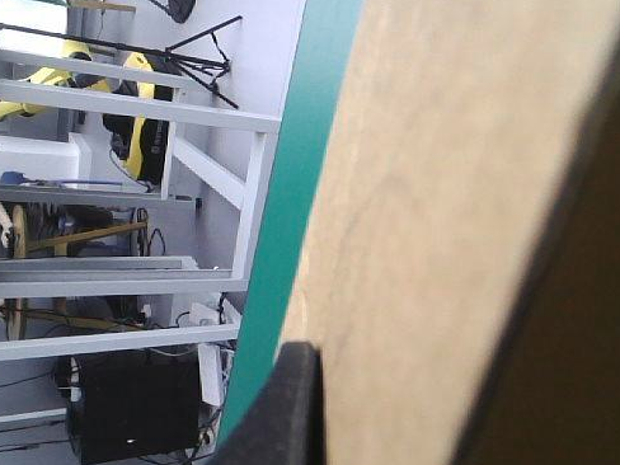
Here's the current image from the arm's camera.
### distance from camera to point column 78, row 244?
approximately 3.65 m

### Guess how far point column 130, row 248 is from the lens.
approximately 3.79 m

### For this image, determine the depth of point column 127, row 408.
approximately 2.58 m

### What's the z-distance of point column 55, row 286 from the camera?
approximately 2.30 m

